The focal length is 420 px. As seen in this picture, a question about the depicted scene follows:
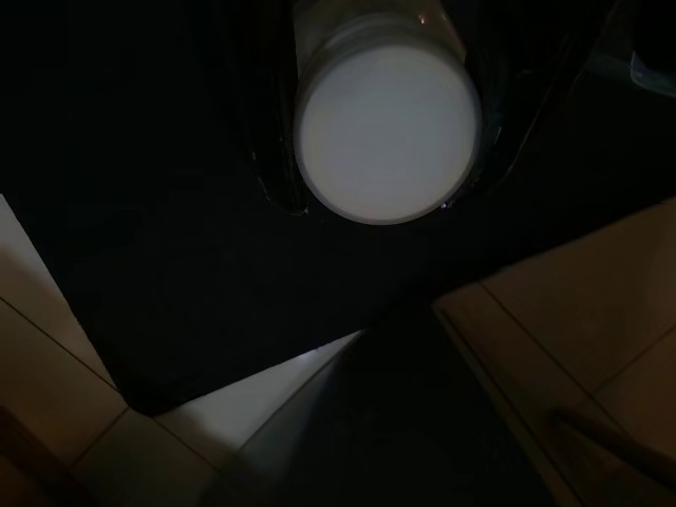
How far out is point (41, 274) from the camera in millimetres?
687

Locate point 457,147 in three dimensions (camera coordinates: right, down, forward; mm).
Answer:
(22, -21, 74)

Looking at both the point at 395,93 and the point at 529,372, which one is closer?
the point at 395,93

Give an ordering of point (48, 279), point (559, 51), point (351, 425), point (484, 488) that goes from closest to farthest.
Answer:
point (559, 51)
point (484, 488)
point (351, 425)
point (48, 279)

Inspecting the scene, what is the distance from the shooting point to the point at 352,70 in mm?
69

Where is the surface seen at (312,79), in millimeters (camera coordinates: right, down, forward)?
(-4, -31, 70)

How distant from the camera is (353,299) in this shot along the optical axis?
2.297ft

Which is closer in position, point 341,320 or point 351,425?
point 351,425

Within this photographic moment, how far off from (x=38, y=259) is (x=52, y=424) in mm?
326

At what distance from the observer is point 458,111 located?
0.234 ft

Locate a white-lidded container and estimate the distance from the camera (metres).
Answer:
(387, 132), 0.074 metres

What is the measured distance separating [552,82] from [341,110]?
3.6 cm

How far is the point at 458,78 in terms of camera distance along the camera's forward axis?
0.069 metres

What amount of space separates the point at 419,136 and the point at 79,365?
2.753 feet

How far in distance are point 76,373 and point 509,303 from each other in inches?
30.90

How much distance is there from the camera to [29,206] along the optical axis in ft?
2.164

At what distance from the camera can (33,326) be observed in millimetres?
710

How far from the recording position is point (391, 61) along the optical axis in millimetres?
69
